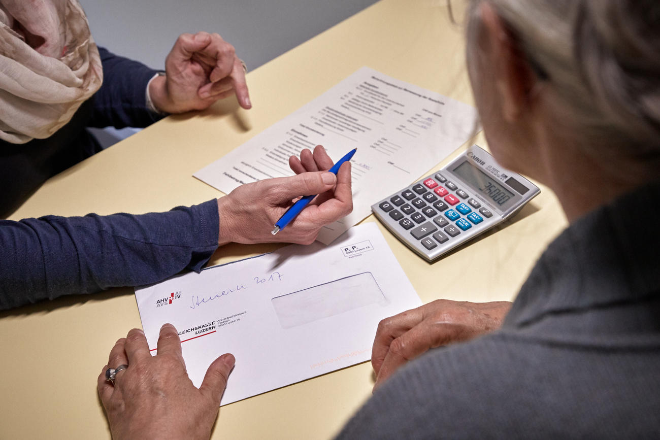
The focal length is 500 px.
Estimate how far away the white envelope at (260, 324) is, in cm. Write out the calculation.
Opposite edges: (151, 351), (406, 274)
Physical size ≈ 32.3 cm
Size in the image = sqrt((406 - 151)^2 + (351 - 274)^2) = 266 px
Depth = focal length * physical size / size in the image = 500 * 32.3 / 266 = 60.7 cm
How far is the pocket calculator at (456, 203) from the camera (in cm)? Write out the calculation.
Opposite edges: (371, 209), (539, 190)
Physical size ≈ 22.7 cm
Size in the image = sqrt((539 - 371)^2 + (209 - 190)^2) = 169 px
Depth = focal length * physical size / size in the image = 500 * 22.7 / 169 = 67.2 cm
